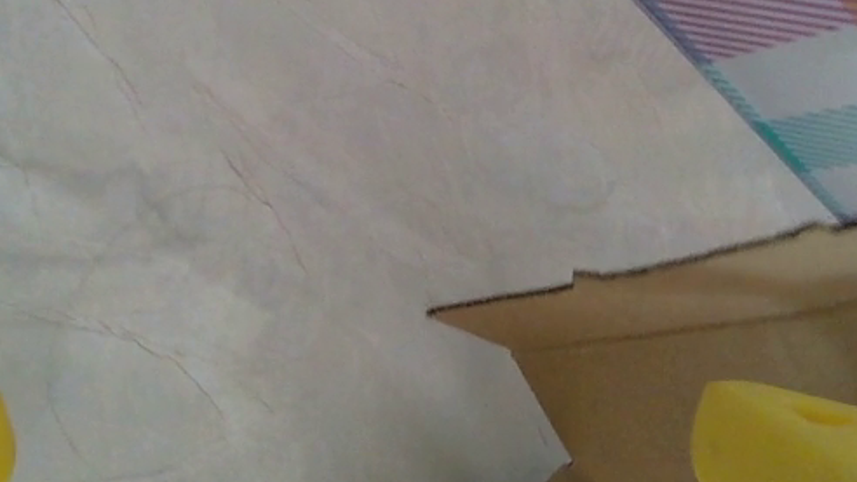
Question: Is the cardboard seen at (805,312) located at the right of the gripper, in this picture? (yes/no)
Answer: yes

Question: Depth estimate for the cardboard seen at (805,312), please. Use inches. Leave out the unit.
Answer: 6

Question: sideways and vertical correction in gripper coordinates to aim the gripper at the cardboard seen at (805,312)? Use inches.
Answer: right 4 and down 1

